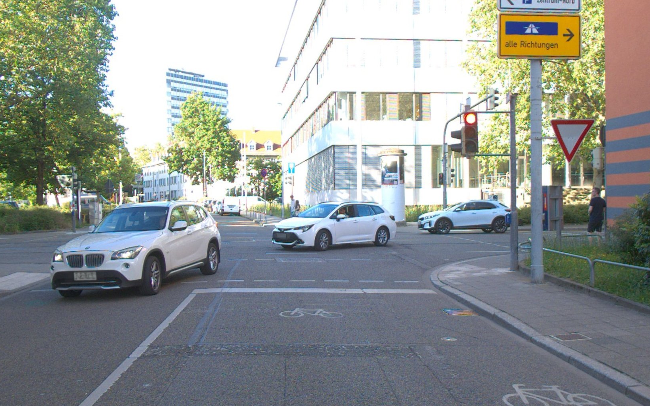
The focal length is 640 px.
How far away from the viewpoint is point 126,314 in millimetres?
9071

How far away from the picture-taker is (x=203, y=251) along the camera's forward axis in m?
13.0

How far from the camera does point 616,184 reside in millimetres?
17105

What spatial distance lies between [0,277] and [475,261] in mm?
11155

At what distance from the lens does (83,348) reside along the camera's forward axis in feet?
23.1

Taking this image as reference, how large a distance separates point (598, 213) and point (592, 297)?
10074 millimetres

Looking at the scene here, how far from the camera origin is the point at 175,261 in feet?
38.5

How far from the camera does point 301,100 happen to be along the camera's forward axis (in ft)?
228

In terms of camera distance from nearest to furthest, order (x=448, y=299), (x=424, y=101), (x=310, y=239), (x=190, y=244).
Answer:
(x=448, y=299) < (x=190, y=244) < (x=310, y=239) < (x=424, y=101)

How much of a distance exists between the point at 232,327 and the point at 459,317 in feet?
10.8

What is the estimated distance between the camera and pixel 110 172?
178 feet

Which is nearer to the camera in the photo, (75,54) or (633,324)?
(633,324)

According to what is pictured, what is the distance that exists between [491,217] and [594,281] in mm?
19406

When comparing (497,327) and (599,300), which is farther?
(599,300)

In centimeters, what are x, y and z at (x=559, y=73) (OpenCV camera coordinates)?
(1273, -672, 3511)

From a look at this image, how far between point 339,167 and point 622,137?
31136 mm

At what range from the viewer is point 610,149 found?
17.3 metres

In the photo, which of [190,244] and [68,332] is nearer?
[68,332]

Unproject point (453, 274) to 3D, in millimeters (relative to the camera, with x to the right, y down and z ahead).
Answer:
(2702, 1443, 13522)

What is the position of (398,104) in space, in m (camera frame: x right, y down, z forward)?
(6.10, -7.77, 53.40)

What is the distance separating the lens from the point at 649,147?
1572cm

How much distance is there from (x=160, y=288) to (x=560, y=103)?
36363 mm

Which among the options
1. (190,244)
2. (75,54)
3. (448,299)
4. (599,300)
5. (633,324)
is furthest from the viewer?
(75,54)
